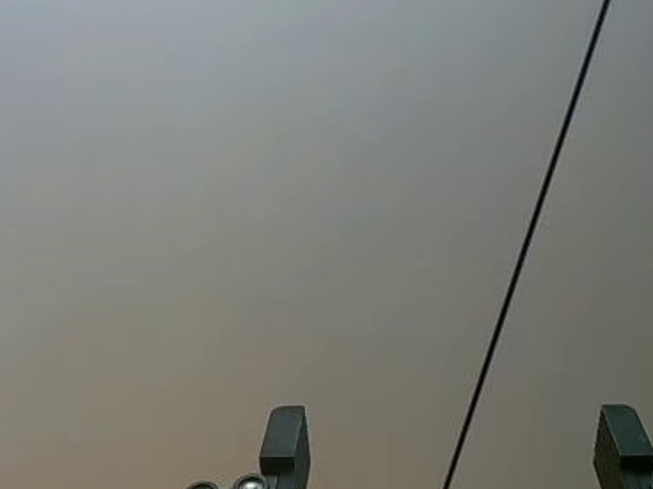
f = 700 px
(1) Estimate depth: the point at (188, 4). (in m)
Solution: 0.484 m
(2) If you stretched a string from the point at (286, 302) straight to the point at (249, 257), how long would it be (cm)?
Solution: 4.0 cm
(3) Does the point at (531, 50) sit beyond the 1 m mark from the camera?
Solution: No
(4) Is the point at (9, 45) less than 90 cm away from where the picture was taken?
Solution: Yes
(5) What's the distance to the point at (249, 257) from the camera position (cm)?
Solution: 49.7 cm
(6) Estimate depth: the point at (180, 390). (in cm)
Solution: 51.5 cm
